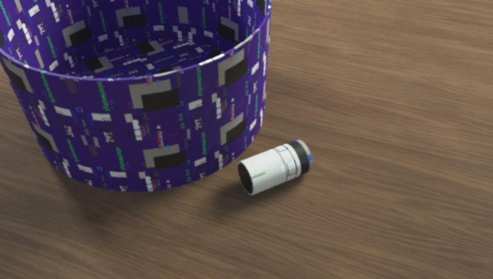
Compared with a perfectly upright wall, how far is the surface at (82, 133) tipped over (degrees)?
0

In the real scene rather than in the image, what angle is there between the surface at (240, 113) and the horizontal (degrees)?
90

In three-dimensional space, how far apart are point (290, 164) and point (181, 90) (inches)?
4

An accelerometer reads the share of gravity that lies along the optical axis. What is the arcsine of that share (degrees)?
45

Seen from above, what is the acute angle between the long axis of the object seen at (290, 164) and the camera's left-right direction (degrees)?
28

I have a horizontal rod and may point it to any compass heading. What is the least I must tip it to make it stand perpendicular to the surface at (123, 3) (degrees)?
0

